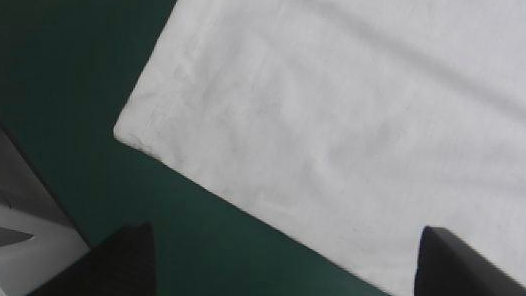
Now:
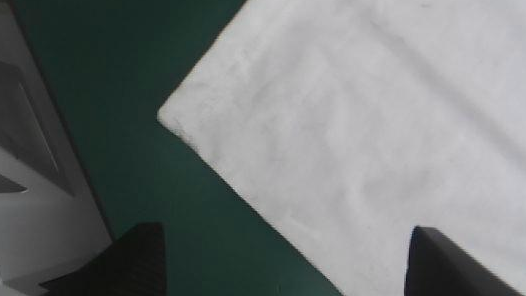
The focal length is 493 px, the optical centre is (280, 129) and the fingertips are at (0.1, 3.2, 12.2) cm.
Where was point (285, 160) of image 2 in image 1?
[247, 147]
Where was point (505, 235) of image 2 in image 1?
[476, 167]
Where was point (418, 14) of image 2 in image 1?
out of view
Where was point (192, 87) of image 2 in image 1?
[141, 99]
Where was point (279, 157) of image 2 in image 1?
[241, 146]
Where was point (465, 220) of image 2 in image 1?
[434, 162]
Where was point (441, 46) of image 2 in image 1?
[373, 2]
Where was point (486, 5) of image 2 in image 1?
out of view
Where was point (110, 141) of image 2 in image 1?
[75, 169]
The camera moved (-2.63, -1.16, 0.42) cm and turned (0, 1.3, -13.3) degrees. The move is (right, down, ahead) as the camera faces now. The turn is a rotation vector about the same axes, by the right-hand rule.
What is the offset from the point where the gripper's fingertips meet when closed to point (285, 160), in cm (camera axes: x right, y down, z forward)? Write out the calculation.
In image 1: (247, 147)
Lens distortion: small
With the camera's turn undone = (247, 147) rotated by (0, -1.3, 13.3) degrees = (233, 138)
Disparity in x = 233 - 285 = -52 px
Pixels from centre = 233 - 280 = -47 px
Depth = (focal length * move right - pixels from centre * move ahead) / disparity = (493 * (-2.63) - (-47) * 0.42) / (-52) = (-1296.59 - (-19.74)) / (-52) = -1276.85 / (-52) = 24.6 cm
Right of the camera = (x - centre x) * depth / focal length = (285 - 280) * 24.6 / 493 = 0.2 cm
Down from the camera = (y - centre y) * depth / focal length = (160 - 129) * 24.6 / 493 = 1.5 cm
Offset = (right, down, depth) - fingertips = (0.2, 1.5, 24.6) - (0.1, 3.2, 12.2) = (0.1, -1.7, 12.4) cm
Between the fingers? no
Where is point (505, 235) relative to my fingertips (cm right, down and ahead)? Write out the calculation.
In image 1: (476, 167)
Lens distortion: small
With the camera's turn undone = (476, 167) rotated by (0, -1.3, 13.3) degrees = (449, 209)
Disparity in x = 449 - 505 = -56 px
Pixels from centre = 449 - 280 = 169 px
Depth = (focal length * move right - pixels from centre * move ahead) / disparity = (493 * (-2.63) - 169 * 0.42) / (-56) = (-1296.59 - 70.98) / (-56) = -1367.57 / (-56) = 24.4 cm
Right of the camera: about 11.0 cm
Down from the camera: about 5.2 cm
Offset = (right, down, depth) - fingertips = (11.0, 5.2, 24.4) - (0.1, 3.2, 12.2) = (10.9, 2.0, 12.2) cm
Between the fingers? no
